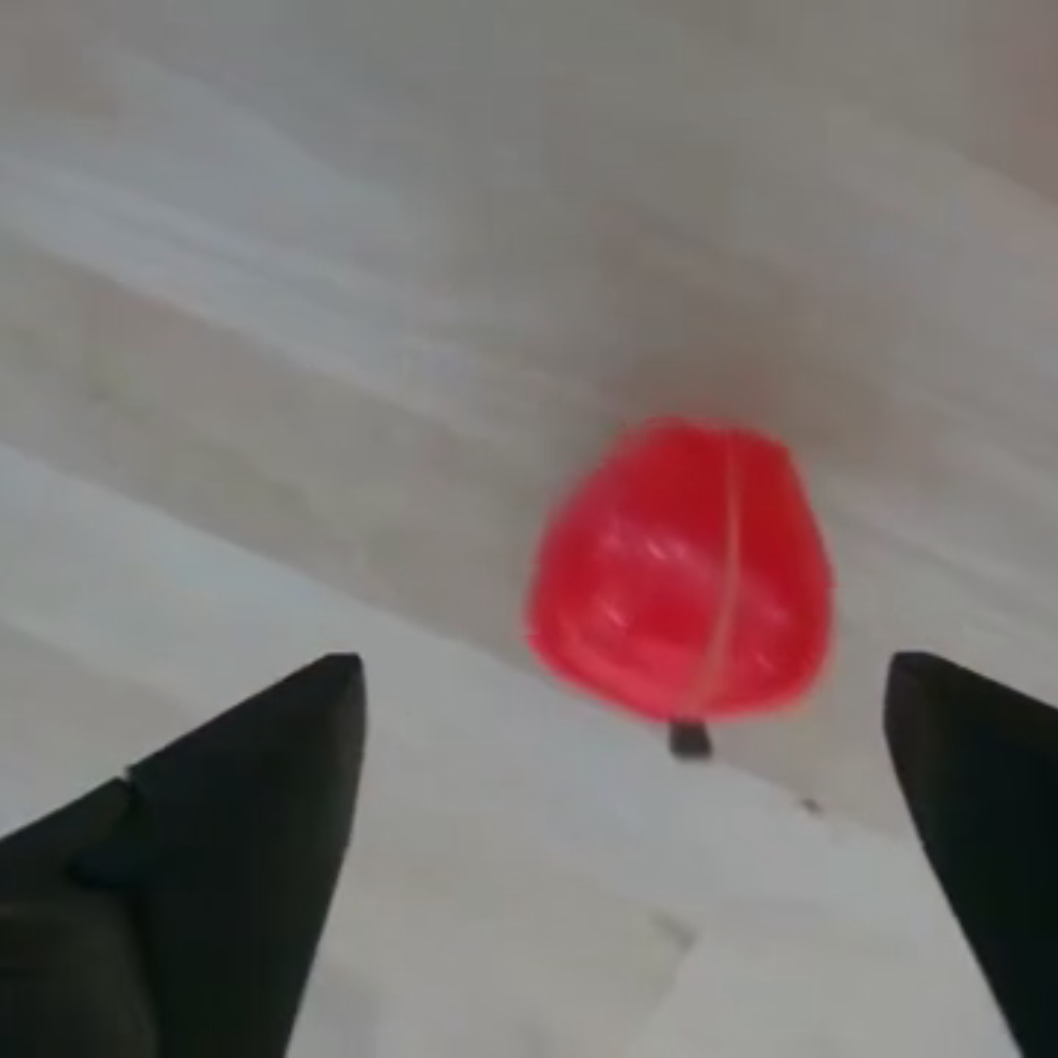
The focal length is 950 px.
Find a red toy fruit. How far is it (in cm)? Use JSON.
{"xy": [680, 612], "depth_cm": 16.6}
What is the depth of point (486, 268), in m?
0.198
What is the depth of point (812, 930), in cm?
24.0
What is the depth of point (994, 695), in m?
0.093
